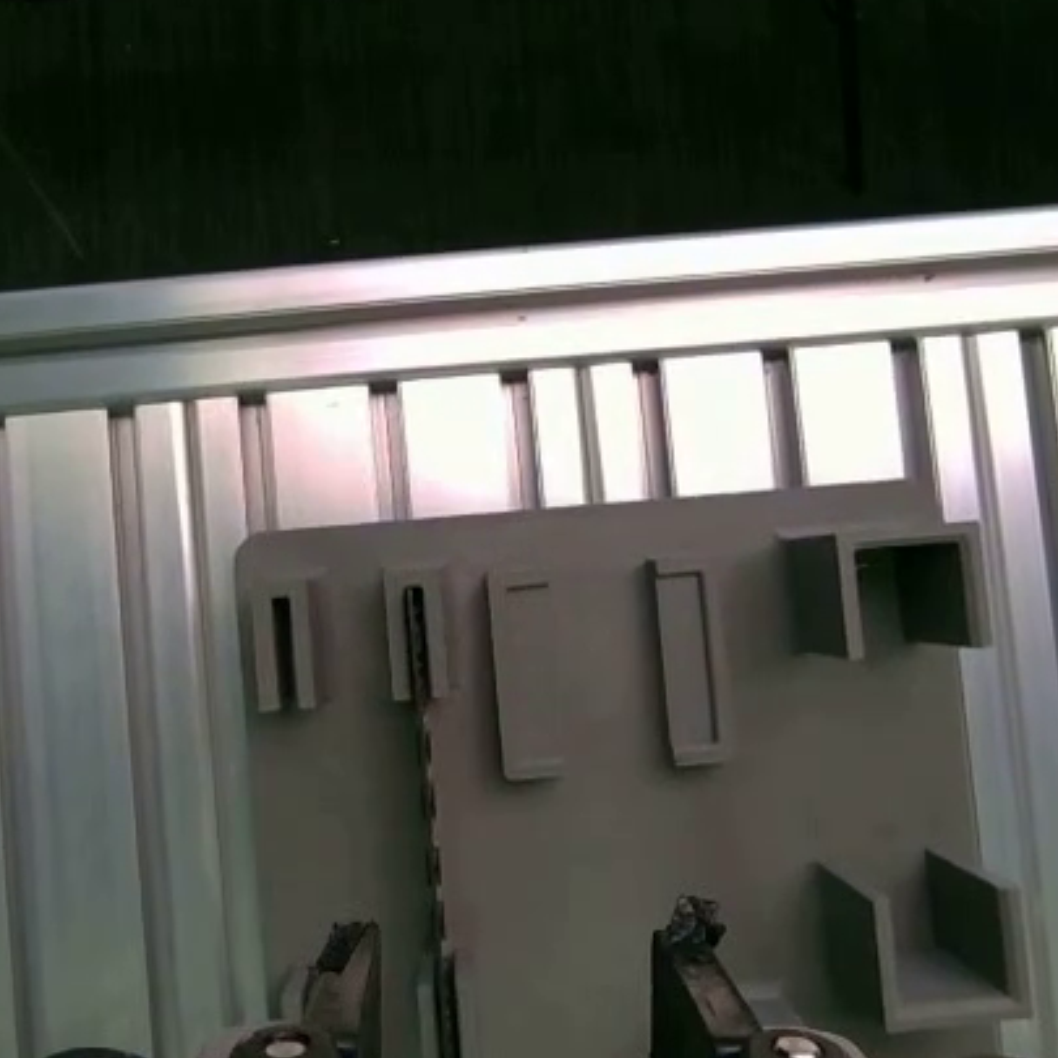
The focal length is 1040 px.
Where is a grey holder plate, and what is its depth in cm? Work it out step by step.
Position in the image: (643, 737)
Edges: (260, 847), (968, 790)
Apparent size = √((968 - 260)² + (847 - 790)²) = 710 px
Physical size ≈ 20.5 cm
Depth = focal length · physical size / apparent size = 1040 · 20.5 / 710 = 30.0 cm
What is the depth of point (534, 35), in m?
1.100
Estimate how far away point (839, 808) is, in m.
0.297
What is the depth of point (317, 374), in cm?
30.9
